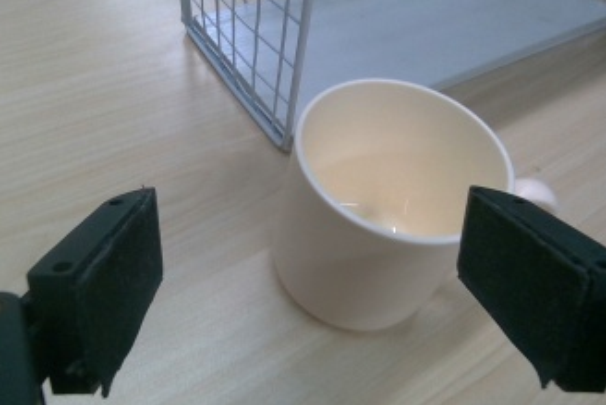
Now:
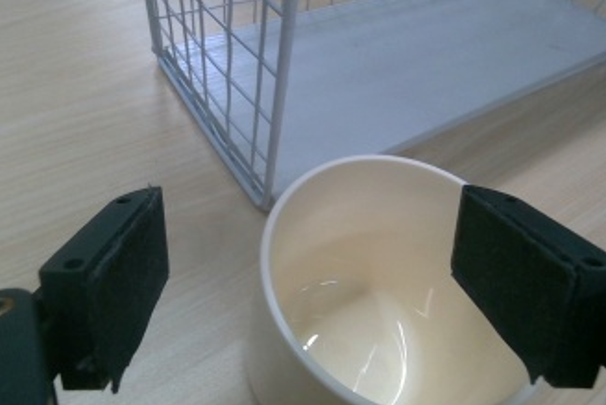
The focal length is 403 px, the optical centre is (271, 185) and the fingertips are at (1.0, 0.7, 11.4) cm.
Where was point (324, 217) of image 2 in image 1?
[340, 134]
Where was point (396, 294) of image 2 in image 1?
[402, 211]
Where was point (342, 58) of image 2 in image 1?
[351, 26]
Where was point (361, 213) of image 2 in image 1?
[372, 134]
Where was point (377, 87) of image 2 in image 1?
[383, 50]
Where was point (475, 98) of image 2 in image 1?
[470, 61]
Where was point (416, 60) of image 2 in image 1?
[417, 28]
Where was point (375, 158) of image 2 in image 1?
[385, 81]
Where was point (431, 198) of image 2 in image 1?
[438, 122]
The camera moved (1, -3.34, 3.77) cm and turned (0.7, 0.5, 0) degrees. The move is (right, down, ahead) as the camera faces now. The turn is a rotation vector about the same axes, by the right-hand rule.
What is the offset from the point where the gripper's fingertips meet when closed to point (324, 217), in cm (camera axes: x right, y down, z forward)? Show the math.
Same point in image 1: (340, 134)
Lens distortion: small
Without the rotation = (340, 134) rotated by (-0.7, -0.5, 0) degrees = (336, 139)
Parallax in y = 139 - 217 = -78 px
Pixels from centre = 139 - 185 = -46 px
Depth = (focal length * move down - pixels from centre * move ahead) / parallax = (403 * (-3.34) - (-46) * 3.77) / (-78) = (-1346.02 - (-173.42)) / (-78) = -1172.6 / (-78) = 15.0 cm
Right of the camera = (x - centre x) * depth / focal length = (324 - 271) * 15.0 / 403 = 2.0 cm
Down from the camera = (y - centre y) * depth / focal length = (217 - 185) * 15.0 / 403 = 1.2 cm
From the fingertips = (right, down, depth) - fingertips = (2.0, 1.2, 15.0) - (1.0, 0.7, 11.4) = (1.0, 0.5, 3.6) cm
Would the fingertips close on that exact spot? no
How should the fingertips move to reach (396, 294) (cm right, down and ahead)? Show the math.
Same point in image 1: (402, 211)
Lens distortion: small
Without the rotation = (402, 211) rotated by (-0.7, -0.5, 0) degrees = (398, 216)
Parallax in y = 216 - 294 = -78 px
Pixels from centre = 216 - 185 = 31 px
Depth = (focal length * move down - pixels from centre * move ahead) / parallax = (403 * (-3.34) - 31 * 3.77) / (-78) = (-1346.02 - 116.87) / (-78) = -1462.89 / (-78) = 18.8 cm
Right of the camera = (x - centre x) * depth / focal length = (396 - 271) * 18.8 / 403 = 5.8 cm
Down from the camera = (y - centre y) * depth / focal length = (294 - 185) * 18.8 / 403 = 5.1 cm
From the fingertips = (right, down, depth) - fingertips = (5.8, 5.1, 18.8) - (1.0, 0.7, 11.4) = (4.8, 4.4, 7.4) cm
Would the fingertips close on that exact spot? no
